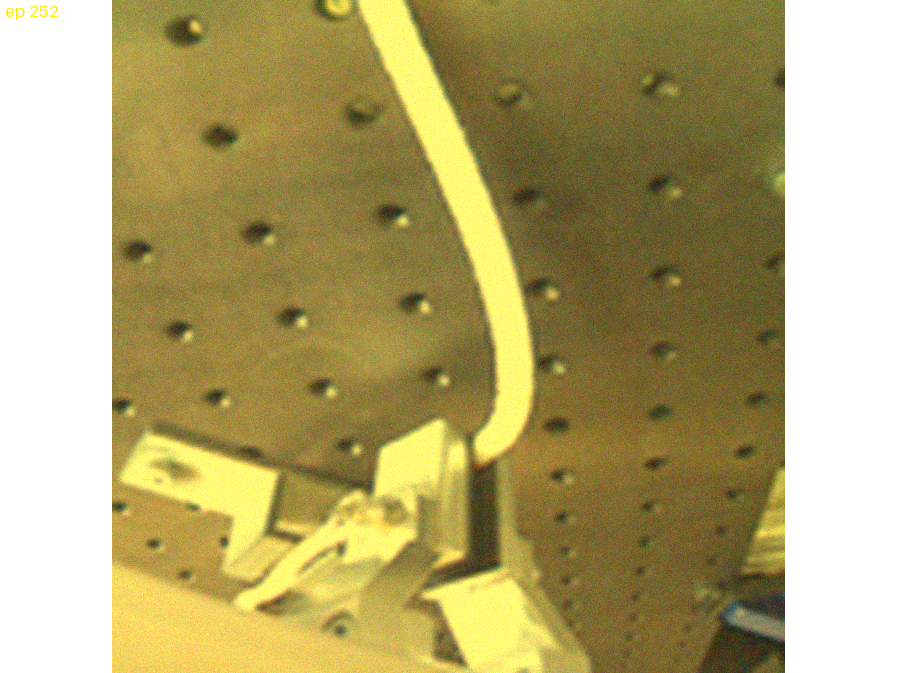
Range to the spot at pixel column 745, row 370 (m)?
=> 0.161 meters
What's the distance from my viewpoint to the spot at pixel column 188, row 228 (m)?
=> 0.130 meters
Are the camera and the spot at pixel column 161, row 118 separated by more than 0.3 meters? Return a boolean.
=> false
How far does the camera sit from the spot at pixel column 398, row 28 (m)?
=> 0.095 meters
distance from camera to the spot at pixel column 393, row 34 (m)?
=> 0.096 meters
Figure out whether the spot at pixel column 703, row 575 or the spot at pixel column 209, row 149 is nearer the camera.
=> the spot at pixel column 209, row 149
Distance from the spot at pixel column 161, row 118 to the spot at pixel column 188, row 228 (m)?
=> 0.028 meters
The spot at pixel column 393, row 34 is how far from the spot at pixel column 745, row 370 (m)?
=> 0.121 meters
